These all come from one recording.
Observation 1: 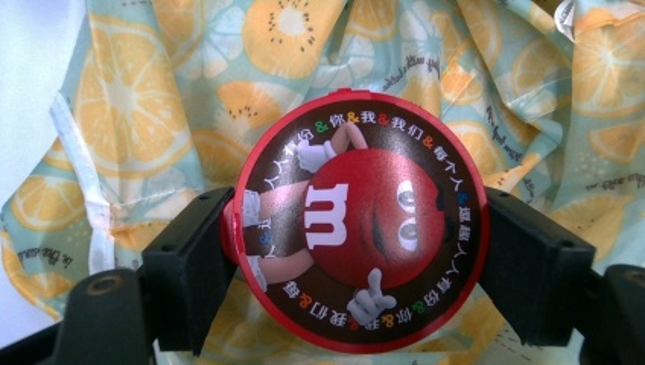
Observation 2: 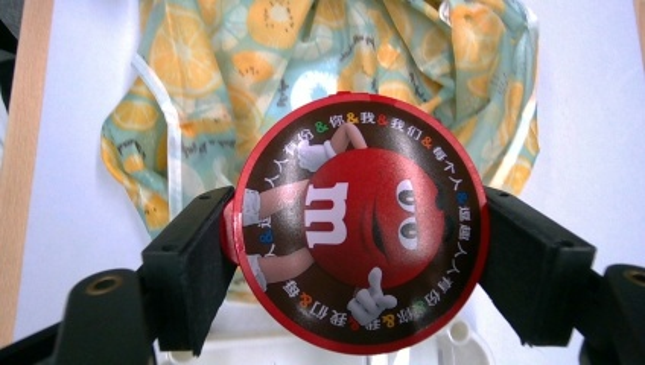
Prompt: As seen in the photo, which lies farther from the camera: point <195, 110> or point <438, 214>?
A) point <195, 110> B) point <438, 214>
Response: A

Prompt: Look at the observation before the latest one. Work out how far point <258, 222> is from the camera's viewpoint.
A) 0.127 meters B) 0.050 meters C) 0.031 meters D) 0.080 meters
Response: D

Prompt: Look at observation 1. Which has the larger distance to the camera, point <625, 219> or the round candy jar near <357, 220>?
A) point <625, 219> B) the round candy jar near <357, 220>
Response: A

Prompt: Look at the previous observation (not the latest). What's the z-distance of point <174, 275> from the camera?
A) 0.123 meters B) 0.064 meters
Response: B

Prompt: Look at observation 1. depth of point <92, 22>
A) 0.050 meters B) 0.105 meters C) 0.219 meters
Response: B

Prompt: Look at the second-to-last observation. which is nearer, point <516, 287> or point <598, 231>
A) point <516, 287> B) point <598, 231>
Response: A

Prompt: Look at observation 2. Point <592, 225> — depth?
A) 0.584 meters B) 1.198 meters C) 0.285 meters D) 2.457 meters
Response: C

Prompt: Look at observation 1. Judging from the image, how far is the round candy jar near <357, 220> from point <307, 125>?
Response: 0.027 meters

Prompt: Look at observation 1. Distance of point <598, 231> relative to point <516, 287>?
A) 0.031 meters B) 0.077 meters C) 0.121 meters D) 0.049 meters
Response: B

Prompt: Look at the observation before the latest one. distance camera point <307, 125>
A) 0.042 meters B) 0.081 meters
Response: B

